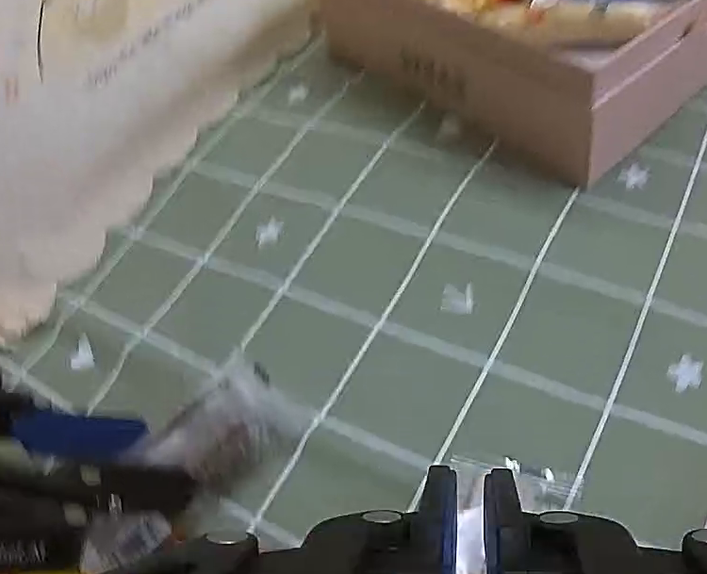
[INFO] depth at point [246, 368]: 11.7 inches
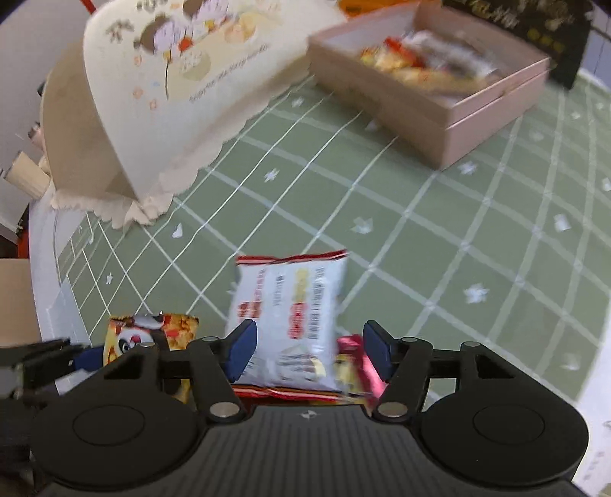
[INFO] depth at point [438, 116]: 6.9 inches
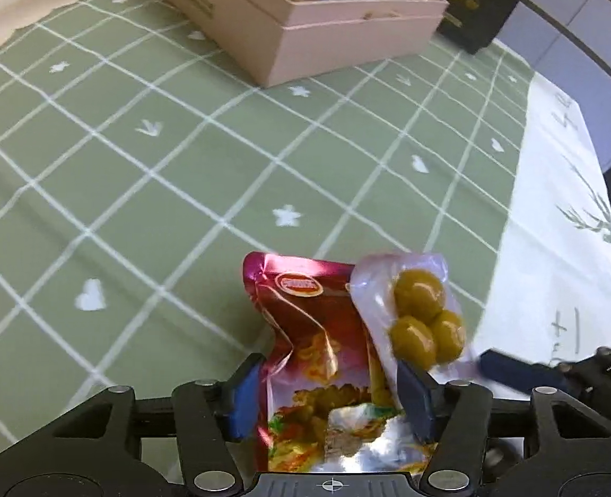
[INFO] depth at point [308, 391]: 5.5 inches
